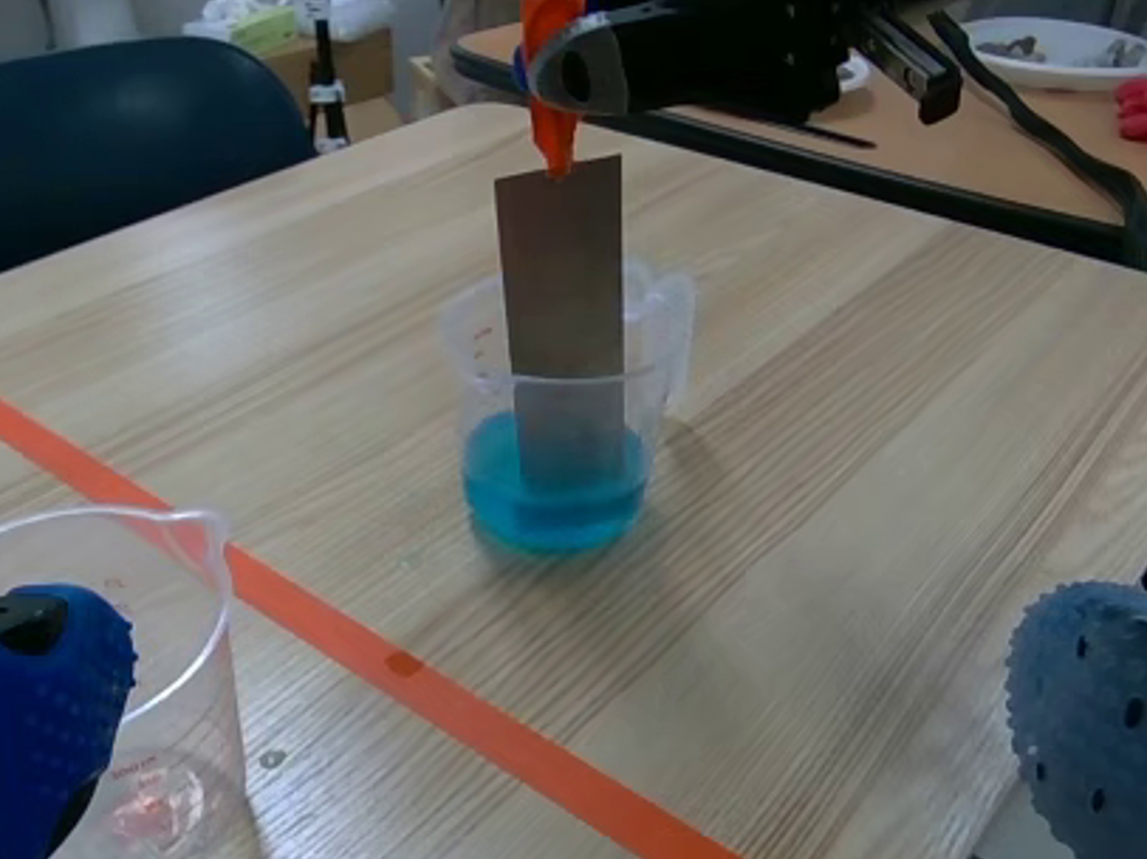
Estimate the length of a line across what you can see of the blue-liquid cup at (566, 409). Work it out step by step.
True size ≈ 8.4 cm
Edges: (458, 423), (674, 396)
Size in pixels = √((674 - 458)² + (423 - 396)²) = 218 px
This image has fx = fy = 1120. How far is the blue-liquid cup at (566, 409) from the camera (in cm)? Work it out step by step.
Depth = focal length × true size / size in pixels = 1120 × 8.4 / 218 = 43.2 cm
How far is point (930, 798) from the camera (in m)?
0.353
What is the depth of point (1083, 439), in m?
0.514
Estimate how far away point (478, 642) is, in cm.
40.9
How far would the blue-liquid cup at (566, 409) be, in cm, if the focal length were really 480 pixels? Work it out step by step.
Depth = focal length × true size / size in pixels = 480 × 8.4 / 218 = 18.5 cm
